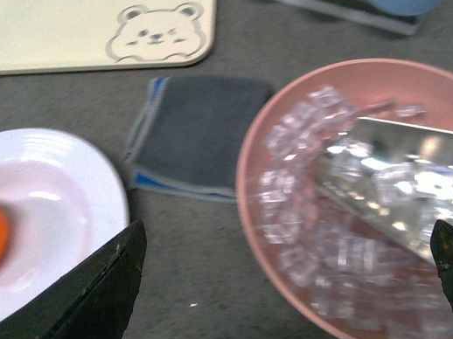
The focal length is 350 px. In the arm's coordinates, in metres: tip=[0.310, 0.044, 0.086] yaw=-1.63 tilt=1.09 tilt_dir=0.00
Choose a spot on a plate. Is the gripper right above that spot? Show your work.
Plate: pixel (58, 190)
Going straight down, the gripper lands at: (285, 300)
Offset right in the picture ~ -0.205 m
Offset up in the picture ~ 0.101 m
Picture right, in the arm's axes = (cos(yaw), sin(yaw)) = (cos(-1.63), sin(-1.63)) = (-0.059, -0.998)
Picture up, in the arm's axes = (-sin(yaw), cos(yaw)) = (0.998, -0.059)
Move = offset right * picture right + offset up * picture up = -0.205 * (-0.059, -0.998) + 0.101 * (0.998, -0.059) = (0.113, 0.199) m
Target = tip + move = (0.310, 0.044) + (0.113, 0.199) = (0.423, 0.243) m
Distance to move = sqrt(0.113**2 + 0.199**2) = 0.229 m
Lined up (within 0.02 m)? 0.229 >= 0.02, so no
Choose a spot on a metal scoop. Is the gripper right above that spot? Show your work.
Metal scoop: pixel (406, 176)
Going straight down, the gripper lands at: (285, 300)
Offset right in the picture ~ 0.084 m
Offset up in the picture ~ 0.076 m
Picture right, in the arm's axes = (cos(yaw), sin(yaw)) = (cos(-1.63), sin(-1.63)) = (-0.059, -0.998)
Picture up, in the arm's axes = (-sin(yaw), cos(yaw)) = (0.998, -0.059)
Move = offset right * picture right + offset up * picture up = 0.084 * (-0.059, -0.998) + 0.076 * (0.998, -0.059) = (0.071, -0.088) m
Target = tip + move = (0.310, 0.044) + (0.071, -0.088) = (0.381, -0.044) m
Distance to move = sqrt(0.071**2 + (-0.088)**2) = 0.113 m
Lined up (within 0.02 m)? 0.113 >= 0.02, so no
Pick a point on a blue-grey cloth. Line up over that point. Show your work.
Blue-grey cloth: pixel (184, 141)
Going straight down, the gripper lands at: (285, 300)
Offset right in the picture ~ -0.093 m
Offset up in the picture ~ 0.152 m
Picture right, in the arm's axes = (cos(yaw), sin(yaw)) = (cos(-1.63), sin(-1.63)) = (-0.059, -0.998)
Picture up, in the arm's axes = (-sin(yaw), cos(yaw)) = (0.998, -0.059)
Move = offset right * picture right + offset up * picture up = -0.093 * (-0.059, -0.998) + 0.152 * (0.998, -0.059) = (0.157, 0.084) m
Target = tip + move = (0.310, 0.044) + (0.157, 0.084) = (0.467, 0.128) m
Distance to move = sqrt(0.157**2 + 0.084**2) = 0.178 m
Lined up already (within 0.02 m)? 0.178 >= 0.02, so no
